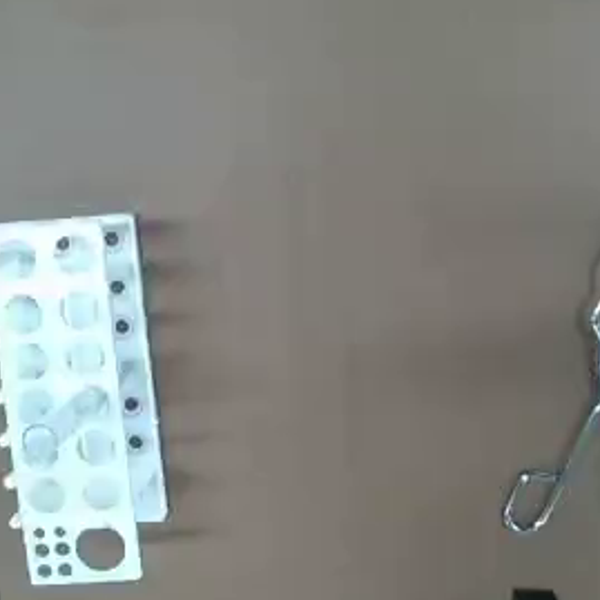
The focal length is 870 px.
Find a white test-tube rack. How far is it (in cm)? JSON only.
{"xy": [72, 398], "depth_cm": 51.6}
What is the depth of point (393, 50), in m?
0.57
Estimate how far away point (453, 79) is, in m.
0.57
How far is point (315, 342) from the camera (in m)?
0.60
